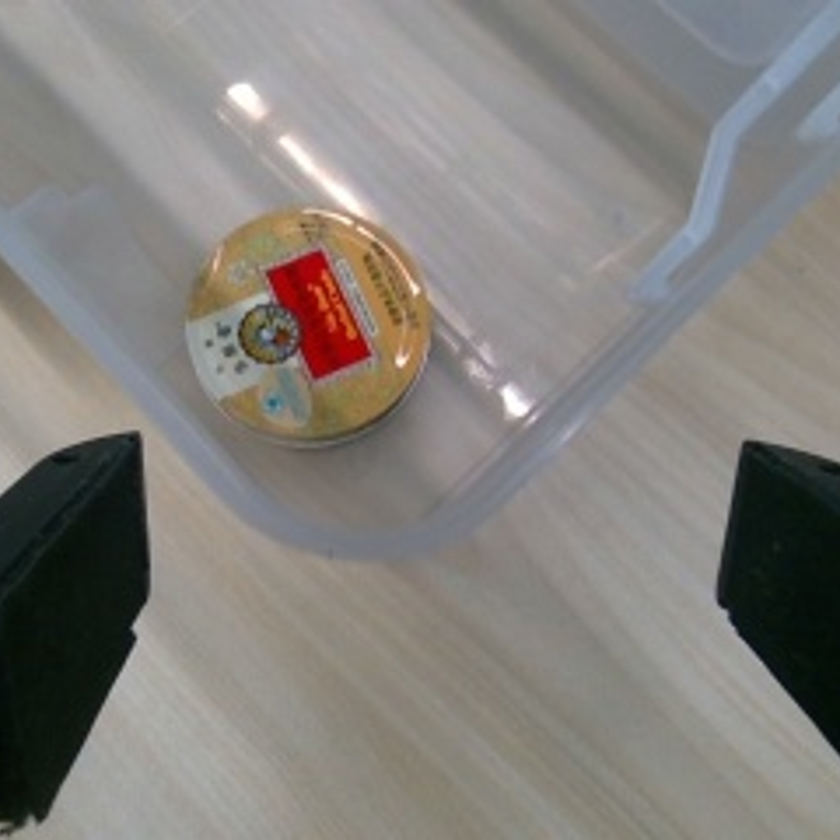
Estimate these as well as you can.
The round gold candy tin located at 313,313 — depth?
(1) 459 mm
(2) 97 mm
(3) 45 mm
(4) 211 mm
(4) 211 mm
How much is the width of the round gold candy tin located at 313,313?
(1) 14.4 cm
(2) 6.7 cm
(2) 6.7 cm
